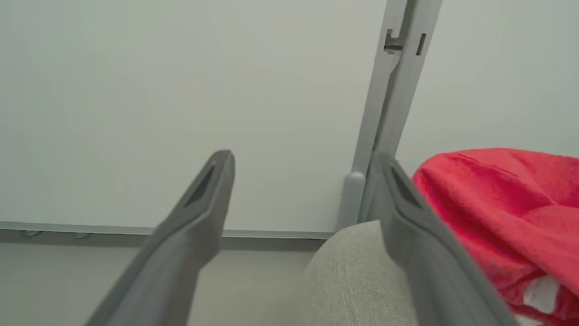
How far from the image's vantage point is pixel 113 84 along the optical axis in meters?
0.538

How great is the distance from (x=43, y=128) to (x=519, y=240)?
26.52 inches

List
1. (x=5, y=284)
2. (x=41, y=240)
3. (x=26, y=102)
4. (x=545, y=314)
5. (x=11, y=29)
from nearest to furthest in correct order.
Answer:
1. (x=545, y=314)
2. (x=11, y=29)
3. (x=26, y=102)
4. (x=5, y=284)
5. (x=41, y=240)

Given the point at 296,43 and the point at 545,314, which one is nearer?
the point at 545,314

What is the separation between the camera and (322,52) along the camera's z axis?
53.2 centimetres

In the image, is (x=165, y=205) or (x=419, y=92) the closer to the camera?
(x=419, y=92)

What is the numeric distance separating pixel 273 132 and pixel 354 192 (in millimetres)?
196

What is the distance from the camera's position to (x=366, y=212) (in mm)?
693

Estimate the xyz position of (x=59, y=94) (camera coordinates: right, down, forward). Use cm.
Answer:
(-37.1, -11.0, 54.2)

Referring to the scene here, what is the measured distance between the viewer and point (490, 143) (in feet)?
2.090

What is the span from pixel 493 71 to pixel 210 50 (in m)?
0.468

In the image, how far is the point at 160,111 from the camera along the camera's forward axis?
569 mm

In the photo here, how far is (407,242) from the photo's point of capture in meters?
0.084

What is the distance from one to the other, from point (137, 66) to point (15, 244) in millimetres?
518

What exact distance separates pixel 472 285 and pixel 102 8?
0.567m

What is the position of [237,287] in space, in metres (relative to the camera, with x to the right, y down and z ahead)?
(-0.101, 0.244, 0.701)

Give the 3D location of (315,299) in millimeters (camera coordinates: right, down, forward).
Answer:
(26, 136, 358)

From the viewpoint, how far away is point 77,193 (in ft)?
2.122

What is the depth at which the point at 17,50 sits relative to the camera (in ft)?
1.639

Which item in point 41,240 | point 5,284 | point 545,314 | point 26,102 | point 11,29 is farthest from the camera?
point 41,240

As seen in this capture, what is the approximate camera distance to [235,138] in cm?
60.4

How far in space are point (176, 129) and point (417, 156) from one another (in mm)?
440

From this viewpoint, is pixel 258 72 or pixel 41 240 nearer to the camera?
pixel 258 72
